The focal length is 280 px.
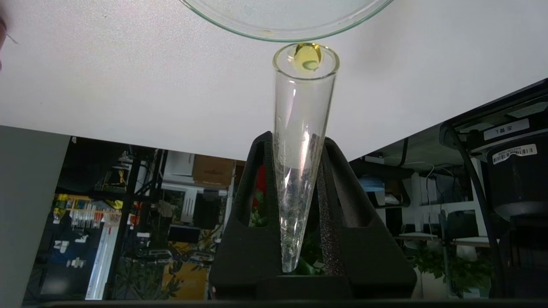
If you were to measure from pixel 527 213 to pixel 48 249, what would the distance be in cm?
371.8

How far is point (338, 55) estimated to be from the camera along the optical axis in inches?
7.57

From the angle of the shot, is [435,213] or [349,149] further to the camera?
[435,213]

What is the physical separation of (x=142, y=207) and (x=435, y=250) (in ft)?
9.144

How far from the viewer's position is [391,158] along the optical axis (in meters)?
2.453

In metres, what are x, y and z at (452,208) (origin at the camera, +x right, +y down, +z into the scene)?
(1.822, 0.570, 2.755)

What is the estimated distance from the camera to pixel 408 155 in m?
2.550

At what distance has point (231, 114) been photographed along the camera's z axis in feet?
1.000

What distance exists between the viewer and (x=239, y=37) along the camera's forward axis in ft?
0.606

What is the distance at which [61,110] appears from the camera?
336 mm

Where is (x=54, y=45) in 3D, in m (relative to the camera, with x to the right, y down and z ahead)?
(-0.165, -0.081, 0.208)

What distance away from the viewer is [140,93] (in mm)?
273

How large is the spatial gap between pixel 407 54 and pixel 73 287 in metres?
3.734

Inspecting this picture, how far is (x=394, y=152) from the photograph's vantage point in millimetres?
2324

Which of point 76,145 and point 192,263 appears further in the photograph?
point 192,263

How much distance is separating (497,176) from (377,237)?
28.4 centimetres

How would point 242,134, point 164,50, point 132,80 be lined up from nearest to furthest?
point 164,50 < point 132,80 < point 242,134

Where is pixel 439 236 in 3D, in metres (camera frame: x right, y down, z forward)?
(1.695, 0.855, 2.759)

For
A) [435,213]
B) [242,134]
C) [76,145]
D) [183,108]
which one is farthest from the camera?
[435,213]

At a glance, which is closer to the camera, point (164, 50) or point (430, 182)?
point (164, 50)

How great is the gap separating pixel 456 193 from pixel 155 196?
2.824 meters

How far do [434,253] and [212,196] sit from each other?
2343mm

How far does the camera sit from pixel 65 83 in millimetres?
266
